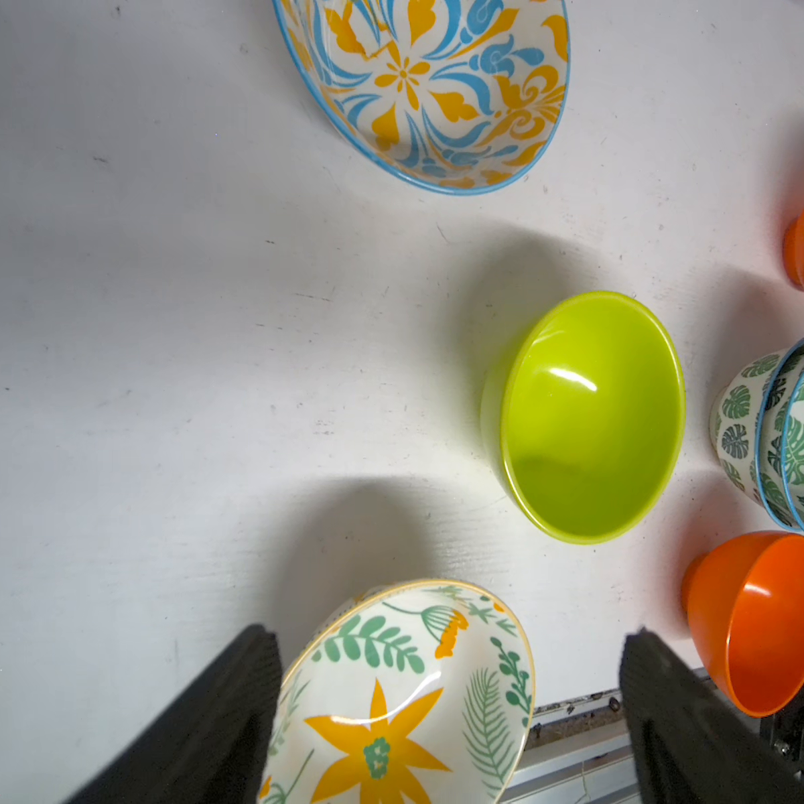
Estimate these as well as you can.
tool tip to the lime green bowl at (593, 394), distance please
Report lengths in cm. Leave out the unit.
18.4
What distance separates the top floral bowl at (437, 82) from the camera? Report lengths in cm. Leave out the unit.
21.9
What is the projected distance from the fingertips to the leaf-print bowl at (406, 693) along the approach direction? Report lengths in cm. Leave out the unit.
8.2
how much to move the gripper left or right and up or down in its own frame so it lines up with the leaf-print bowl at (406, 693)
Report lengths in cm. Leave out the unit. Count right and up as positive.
-2.5, -15.0
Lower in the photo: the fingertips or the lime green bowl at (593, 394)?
the fingertips
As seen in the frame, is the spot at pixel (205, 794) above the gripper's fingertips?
no
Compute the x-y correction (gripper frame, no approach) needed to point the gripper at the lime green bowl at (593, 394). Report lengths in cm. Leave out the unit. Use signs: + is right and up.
7.9, -2.8
